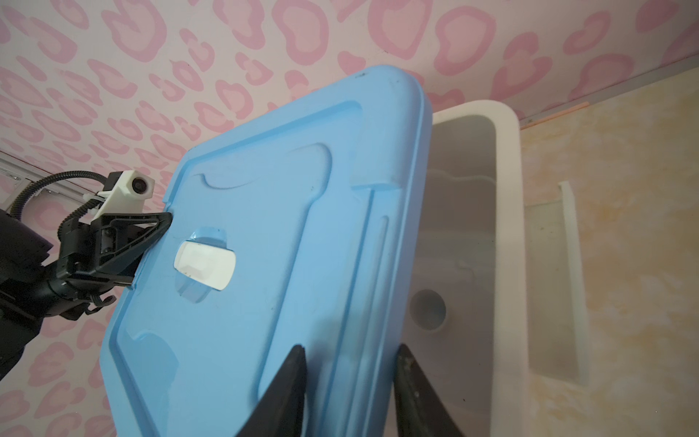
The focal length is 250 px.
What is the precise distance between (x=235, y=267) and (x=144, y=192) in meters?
0.28

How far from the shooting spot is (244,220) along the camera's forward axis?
17.0 cm

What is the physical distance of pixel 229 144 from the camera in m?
0.22

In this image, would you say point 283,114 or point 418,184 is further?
point 283,114

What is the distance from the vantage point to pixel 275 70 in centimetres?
35.1

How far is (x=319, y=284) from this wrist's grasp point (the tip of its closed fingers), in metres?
0.03

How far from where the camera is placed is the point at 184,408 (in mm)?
149

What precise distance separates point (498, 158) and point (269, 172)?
15.0 cm

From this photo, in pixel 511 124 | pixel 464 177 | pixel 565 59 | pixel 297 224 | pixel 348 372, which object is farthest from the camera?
pixel 565 59

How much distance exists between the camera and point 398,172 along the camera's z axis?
0.333 ft

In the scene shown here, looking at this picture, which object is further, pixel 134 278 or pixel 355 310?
pixel 134 278

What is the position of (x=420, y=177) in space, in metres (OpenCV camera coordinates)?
(0.032, -0.017, 0.107)

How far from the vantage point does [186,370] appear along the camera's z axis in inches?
6.30

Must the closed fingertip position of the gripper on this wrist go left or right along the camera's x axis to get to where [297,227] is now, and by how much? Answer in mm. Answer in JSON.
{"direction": "left", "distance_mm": 25}

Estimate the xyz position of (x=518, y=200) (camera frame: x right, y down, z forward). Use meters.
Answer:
(0.095, -0.010, 0.137)

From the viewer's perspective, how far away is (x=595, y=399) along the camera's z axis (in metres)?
0.20

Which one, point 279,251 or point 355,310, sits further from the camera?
point 279,251

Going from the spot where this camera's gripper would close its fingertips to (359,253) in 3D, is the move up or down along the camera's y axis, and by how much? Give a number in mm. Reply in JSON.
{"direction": "up", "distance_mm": 38}

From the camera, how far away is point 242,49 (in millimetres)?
333

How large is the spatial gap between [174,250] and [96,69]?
14.44 inches

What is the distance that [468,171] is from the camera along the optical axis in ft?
0.75

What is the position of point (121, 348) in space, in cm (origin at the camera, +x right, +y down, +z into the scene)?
(-22.8, 12.2, 24.6)

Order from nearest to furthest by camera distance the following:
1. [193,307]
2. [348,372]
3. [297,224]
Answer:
[348,372] → [297,224] → [193,307]

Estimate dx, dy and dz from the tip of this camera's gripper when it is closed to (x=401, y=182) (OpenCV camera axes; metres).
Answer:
(0.023, -0.064, 0.007)

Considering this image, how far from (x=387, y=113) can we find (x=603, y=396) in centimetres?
27.5

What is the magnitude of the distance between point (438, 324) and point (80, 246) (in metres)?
0.39

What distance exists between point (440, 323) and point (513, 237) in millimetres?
159
